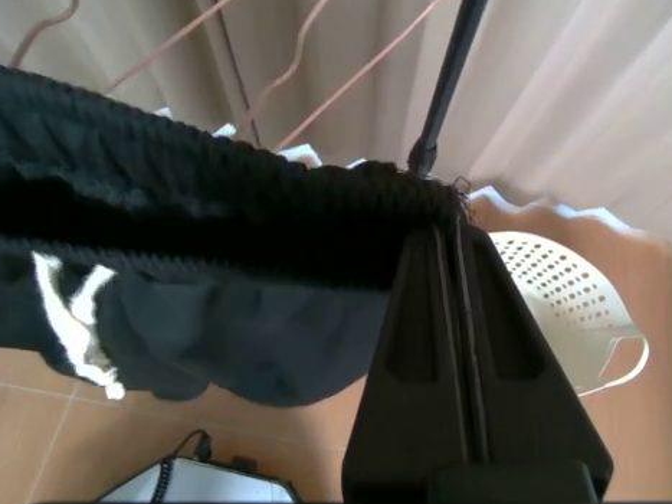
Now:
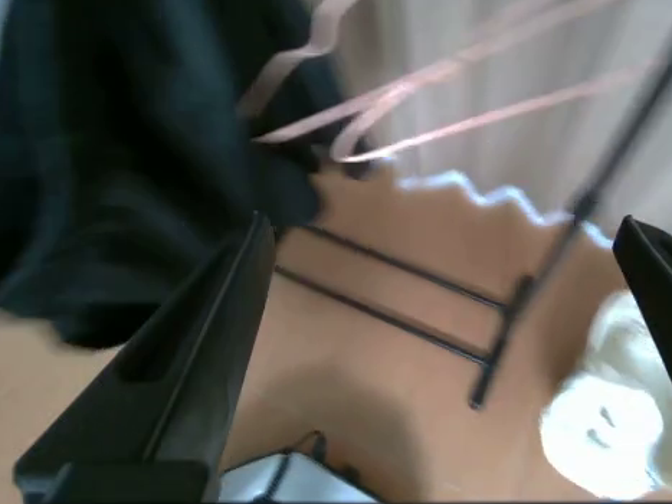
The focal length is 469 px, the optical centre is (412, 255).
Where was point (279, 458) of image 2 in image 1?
[160, 468]
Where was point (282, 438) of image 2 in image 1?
[162, 447]
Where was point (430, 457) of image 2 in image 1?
[324, 426]
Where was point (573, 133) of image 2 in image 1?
[407, 88]
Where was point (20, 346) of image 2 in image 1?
out of view
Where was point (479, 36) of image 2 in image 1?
out of view
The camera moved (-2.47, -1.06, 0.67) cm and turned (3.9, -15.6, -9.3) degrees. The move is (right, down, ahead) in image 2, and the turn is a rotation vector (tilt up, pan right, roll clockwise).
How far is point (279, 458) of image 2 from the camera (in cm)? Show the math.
Same point in image 1: (160, 468)
Lens distortion: small
Without the rotation = (160, 468) rotated by (-3.9, 15.6, 9.3) degrees = (272, 451)
Parallax in x = 272 − 279 = -7 px, too small to triangulate
Depth ≈ 100.0 cm
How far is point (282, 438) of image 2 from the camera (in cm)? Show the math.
Same point in image 1: (162, 447)
Lens distortion: small
Without the rotation = (162, 447) rotated by (-3.9, 15.6, 9.3) degrees = (277, 432)
Parallax in y = 432 − 438 = -6 px, too small to triangulate
Depth ≈ 125.3 cm
